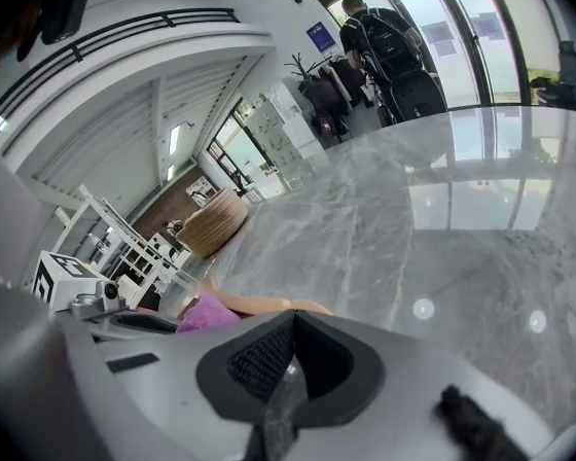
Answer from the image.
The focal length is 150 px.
Of the surface at 277,212 and the surface at 263,294, the more distant from the viewpoint is the surface at 277,212.
Of the surface at 178,280 and the surface at 207,148, the one with the larger depth is the surface at 207,148.
From where the picture was taken, the surface at 420,182 is about 142 millimeters away.
In camera coordinates, the surface at 315,226 has a depth of 200 millimeters.
The camera's distance to the surface at 255,111 comes out to 2633 millimeters.
